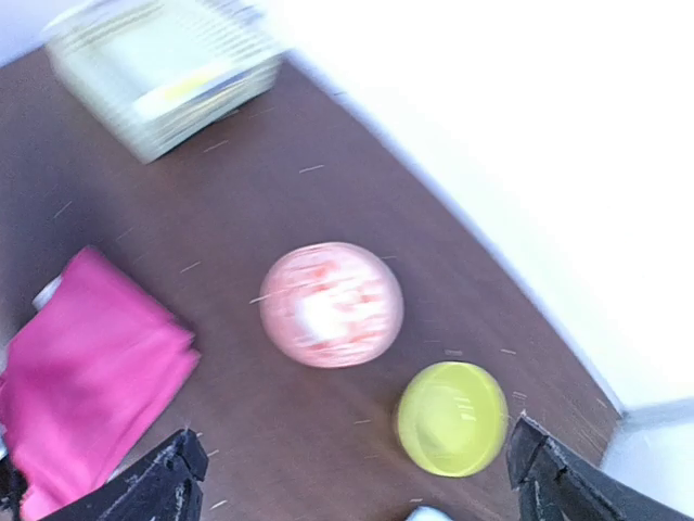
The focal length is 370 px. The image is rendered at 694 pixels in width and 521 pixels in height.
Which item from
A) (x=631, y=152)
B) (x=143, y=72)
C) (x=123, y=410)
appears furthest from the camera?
(x=143, y=72)

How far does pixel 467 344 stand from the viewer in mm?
415

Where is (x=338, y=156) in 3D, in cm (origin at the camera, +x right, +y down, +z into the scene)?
(-1.7, -13.2, 46.6)

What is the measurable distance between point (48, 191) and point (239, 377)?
0.306 m

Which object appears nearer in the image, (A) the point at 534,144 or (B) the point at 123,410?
(B) the point at 123,410

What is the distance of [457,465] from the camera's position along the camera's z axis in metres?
0.311

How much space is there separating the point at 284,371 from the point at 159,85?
40.7 cm

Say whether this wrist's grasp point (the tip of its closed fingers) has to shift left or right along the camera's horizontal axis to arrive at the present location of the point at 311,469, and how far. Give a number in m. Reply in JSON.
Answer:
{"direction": "left", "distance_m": 0.040}

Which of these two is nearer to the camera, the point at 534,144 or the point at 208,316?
the point at 208,316

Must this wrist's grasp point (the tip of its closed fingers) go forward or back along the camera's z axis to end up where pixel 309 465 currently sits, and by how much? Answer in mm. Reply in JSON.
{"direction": "forward", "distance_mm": 214}

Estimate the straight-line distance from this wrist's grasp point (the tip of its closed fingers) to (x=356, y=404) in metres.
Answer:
0.269

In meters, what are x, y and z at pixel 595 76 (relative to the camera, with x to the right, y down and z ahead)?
(0.265, -0.198, 0.306)

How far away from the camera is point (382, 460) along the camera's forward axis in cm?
32.9

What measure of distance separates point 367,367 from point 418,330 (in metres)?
0.075

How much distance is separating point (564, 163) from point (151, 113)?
47.4cm

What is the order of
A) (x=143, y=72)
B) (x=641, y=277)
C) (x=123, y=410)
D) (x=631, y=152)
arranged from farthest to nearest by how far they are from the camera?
(x=143, y=72) > (x=641, y=277) > (x=631, y=152) > (x=123, y=410)

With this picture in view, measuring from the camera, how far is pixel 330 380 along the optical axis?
34.8cm

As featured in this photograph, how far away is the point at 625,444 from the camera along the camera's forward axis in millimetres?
461

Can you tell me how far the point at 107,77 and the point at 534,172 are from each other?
1.964 feet

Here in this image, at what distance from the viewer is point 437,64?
431 mm

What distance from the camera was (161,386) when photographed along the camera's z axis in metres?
0.290

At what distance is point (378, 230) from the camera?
43.8 centimetres

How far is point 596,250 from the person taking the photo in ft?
1.349

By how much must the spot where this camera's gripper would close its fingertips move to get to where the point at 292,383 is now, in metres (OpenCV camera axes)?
(-0.059, 0.065, 0.242)

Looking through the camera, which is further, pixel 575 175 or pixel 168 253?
pixel 575 175

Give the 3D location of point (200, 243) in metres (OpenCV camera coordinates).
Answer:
(-0.157, -0.015, 0.359)

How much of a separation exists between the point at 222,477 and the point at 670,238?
0.550 metres
